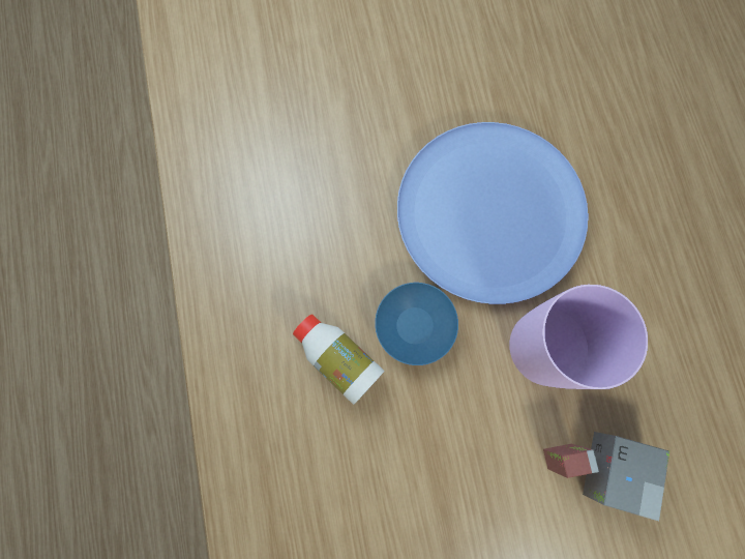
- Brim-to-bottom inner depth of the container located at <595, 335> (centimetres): 11.7
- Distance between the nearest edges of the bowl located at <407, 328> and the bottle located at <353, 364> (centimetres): 1.5
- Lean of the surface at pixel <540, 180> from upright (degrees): 90
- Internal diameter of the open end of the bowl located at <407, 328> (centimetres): 8.7
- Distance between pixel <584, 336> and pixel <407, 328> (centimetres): 19.3
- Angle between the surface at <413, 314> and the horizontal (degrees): 0
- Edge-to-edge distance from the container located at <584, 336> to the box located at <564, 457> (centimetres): 5.8
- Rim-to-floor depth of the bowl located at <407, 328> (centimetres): 2.2
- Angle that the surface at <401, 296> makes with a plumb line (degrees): 47
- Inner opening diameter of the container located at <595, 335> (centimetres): 8.8
